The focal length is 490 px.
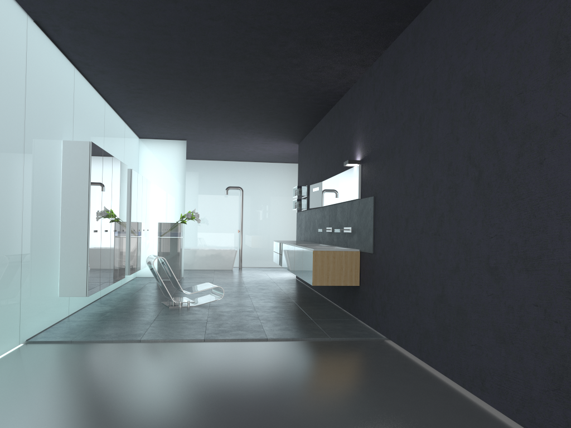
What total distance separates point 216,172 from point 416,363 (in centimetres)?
1328

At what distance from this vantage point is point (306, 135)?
12.6 metres

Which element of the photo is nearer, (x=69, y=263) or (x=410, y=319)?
(x=410, y=319)

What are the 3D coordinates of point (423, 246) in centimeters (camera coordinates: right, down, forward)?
(146, 23, 524)

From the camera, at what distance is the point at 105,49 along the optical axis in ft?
22.2

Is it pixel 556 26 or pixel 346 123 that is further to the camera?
pixel 346 123

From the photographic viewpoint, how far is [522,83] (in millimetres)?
3560

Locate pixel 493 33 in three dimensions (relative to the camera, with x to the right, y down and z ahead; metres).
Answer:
(1.67, -1.53, 3.97)

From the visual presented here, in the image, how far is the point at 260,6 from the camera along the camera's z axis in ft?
17.7

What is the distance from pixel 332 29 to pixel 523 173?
3.34m

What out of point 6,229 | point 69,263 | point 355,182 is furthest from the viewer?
point 355,182

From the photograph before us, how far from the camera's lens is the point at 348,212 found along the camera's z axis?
27.1 feet

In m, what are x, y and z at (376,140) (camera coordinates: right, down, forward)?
(1.27, -1.19, 6.93)

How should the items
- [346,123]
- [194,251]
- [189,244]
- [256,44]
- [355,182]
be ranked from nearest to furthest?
[256,44], [355,182], [346,123], [194,251], [189,244]

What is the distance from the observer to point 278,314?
7.95 m

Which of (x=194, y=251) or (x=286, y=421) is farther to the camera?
(x=194, y=251)

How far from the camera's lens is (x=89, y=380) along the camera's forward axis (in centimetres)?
444

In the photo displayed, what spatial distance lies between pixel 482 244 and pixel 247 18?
11.9 ft

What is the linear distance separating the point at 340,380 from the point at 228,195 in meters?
13.5

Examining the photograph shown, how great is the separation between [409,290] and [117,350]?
132 inches

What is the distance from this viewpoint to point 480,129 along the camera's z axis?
13.5 ft

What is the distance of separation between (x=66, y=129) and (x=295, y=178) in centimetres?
1128

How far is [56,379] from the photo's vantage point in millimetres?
4434
